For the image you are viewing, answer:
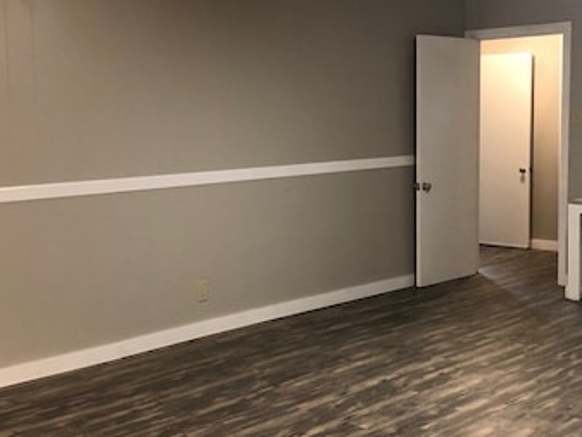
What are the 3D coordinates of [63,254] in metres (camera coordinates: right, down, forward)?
(-1.30, 0.21, 4.58)

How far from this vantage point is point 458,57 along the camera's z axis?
6.77 meters

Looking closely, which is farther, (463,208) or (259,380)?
(463,208)

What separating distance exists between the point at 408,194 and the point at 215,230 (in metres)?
2.03

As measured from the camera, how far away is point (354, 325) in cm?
552

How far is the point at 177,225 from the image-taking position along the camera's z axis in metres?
5.10

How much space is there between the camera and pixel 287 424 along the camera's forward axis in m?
3.82

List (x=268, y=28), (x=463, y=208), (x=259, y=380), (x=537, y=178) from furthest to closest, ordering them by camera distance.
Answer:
(x=537, y=178) → (x=463, y=208) → (x=268, y=28) → (x=259, y=380)

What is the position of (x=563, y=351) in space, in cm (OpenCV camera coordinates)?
(165, 80, 487)

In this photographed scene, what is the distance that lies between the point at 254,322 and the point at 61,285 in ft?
4.93

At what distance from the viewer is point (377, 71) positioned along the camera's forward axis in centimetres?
633

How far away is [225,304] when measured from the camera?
5424 mm

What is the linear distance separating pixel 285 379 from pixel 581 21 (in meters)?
3.85

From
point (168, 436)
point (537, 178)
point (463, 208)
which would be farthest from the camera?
point (537, 178)

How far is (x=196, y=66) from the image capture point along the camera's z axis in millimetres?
5098

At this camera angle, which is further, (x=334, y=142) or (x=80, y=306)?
(x=334, y=142)

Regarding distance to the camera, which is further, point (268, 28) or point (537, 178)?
point (537, 178)

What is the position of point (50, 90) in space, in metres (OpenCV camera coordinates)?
(-1.34, -0.71, 4.44)

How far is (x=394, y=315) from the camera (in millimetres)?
5779

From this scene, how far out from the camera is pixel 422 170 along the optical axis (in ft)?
21.7

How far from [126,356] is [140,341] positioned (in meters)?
0.13

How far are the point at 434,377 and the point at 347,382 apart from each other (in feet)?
1.58

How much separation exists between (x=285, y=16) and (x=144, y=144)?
1.47 metres
